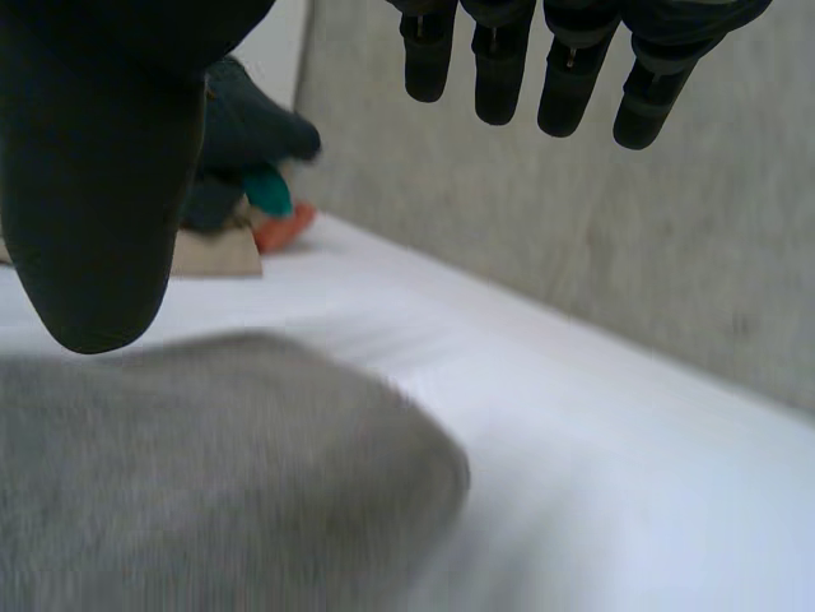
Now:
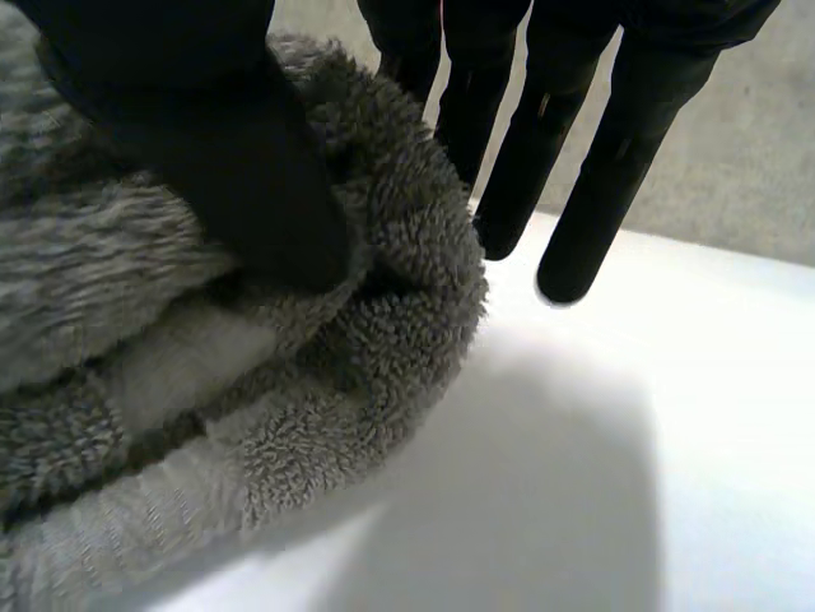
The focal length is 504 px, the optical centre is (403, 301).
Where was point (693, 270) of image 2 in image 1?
[782, 456]
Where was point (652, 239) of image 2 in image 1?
[748, 402]
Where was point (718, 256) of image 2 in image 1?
[812, 436]
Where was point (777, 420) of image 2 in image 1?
out of view
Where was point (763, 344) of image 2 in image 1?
out of view
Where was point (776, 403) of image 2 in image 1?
out of view
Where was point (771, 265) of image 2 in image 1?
out of view
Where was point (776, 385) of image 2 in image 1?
out of view
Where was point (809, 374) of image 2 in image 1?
out of view
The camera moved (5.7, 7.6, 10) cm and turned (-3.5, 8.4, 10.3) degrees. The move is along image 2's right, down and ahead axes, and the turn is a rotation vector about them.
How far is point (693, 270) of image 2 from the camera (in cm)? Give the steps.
In image 1: (782, 456)
Lens distortion: small
Without the rotation = (782, 456) rotated by (3.5, -8.4, -10.3) degrees = (690, 354)
Disparity in y = 354 - 270 = 84 px
Pixels from centre = 354 - 301 = 53 px
Depth = (focal length * move down - pixels from centre * move ahead) / disparity = (504 * 7.6 - 53 * 10) / 84 = (3830.4 - 530) / 84 = 3300.4 / 84 = 39.3 cm
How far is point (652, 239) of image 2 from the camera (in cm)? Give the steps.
In image 1: (748, 402)
Lens distortion: small
Without the rotation = (748, 402) rotated by (3.5, -8.4, -10.3) degrees = (656, 312)
Disparity in y = 312 - 239 = 73 px
Pixels from centre = 312 - 301 = 11 px
Depth = (focal length * move down - pixels from centre * move ahead) / disparity = (504 * 7.6 - 11 * 10) / 73 = (3830.4 - 110) / 73 = 3720.4 / 73 = 51.0 cm
